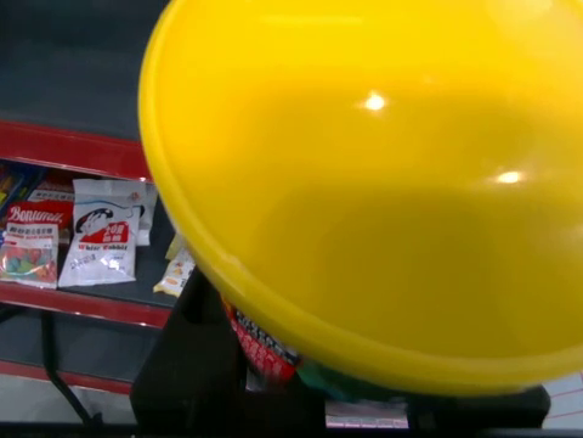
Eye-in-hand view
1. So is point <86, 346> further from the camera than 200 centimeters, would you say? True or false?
false
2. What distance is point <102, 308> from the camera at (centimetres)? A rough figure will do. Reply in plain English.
Roughly 73 centimeters.
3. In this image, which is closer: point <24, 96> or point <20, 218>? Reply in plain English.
Point <24, 96> is in front.
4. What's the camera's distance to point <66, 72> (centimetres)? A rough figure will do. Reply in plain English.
Roughly 45 centimeters.
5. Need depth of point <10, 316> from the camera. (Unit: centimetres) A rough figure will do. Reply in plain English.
Point <10, 316> sits about 107 centimeters away.
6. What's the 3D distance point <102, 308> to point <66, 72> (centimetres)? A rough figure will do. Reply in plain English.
They're about 44 centimeters apart.
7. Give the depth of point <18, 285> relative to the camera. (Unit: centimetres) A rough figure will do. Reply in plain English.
Point <18, 285> sits about 72 centimeters away.
